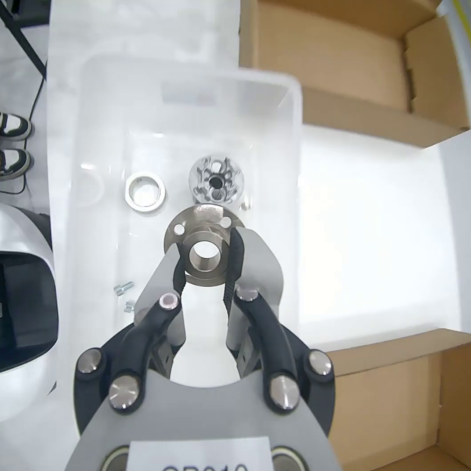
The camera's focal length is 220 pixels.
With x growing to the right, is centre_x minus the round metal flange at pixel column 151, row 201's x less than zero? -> No
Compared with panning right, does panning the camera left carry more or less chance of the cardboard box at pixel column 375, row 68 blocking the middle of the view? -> Less
